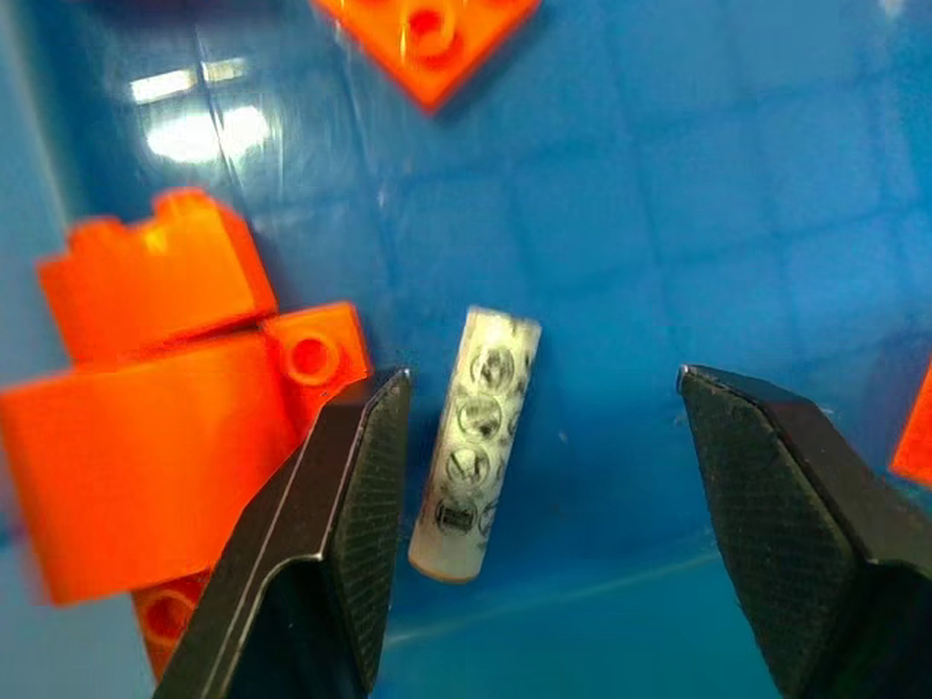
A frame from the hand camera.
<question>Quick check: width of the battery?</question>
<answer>To fit around the battery, the fingers should spread 1.4 centimetres.</answer>
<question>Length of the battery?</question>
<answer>Lengthwise, the battery comes in at around 5.2 centimetres.</answer>
